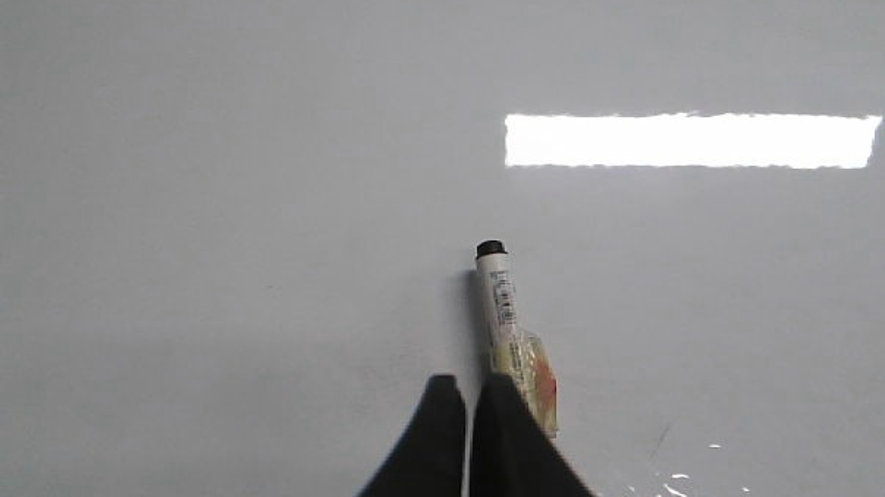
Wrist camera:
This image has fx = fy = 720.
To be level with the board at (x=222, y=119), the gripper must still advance 11.1 inches.
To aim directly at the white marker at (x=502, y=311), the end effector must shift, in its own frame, down.
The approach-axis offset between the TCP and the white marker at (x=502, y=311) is 7.8 inches.
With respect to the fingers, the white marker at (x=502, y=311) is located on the right.
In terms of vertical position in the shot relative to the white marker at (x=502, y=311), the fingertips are further down.
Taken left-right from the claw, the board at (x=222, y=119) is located 5.0 inches left.
